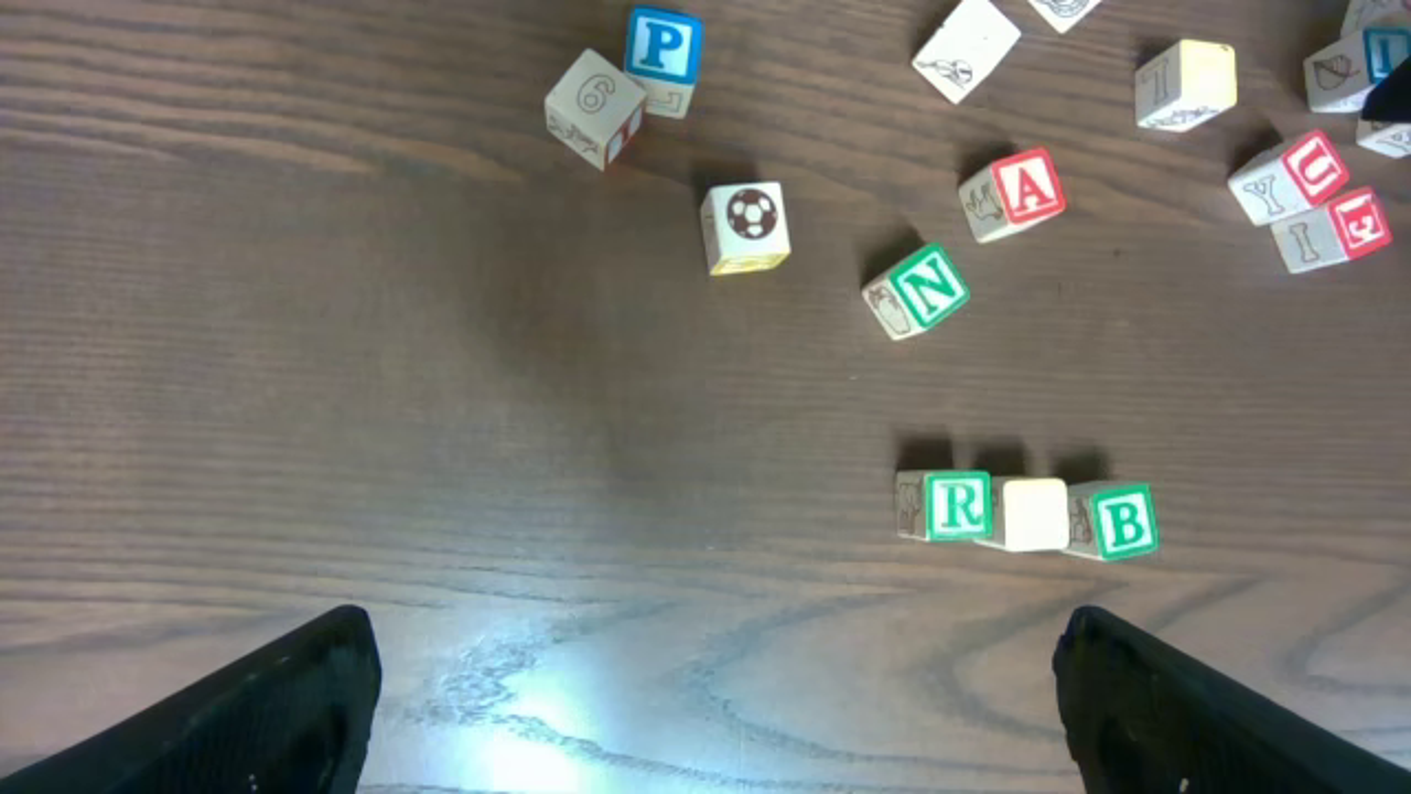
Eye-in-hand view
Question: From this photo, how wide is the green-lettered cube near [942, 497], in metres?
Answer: 0.039 m

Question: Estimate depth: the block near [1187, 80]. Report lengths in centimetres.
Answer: 33.4 cm

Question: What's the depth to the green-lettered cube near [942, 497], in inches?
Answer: 11.8 in

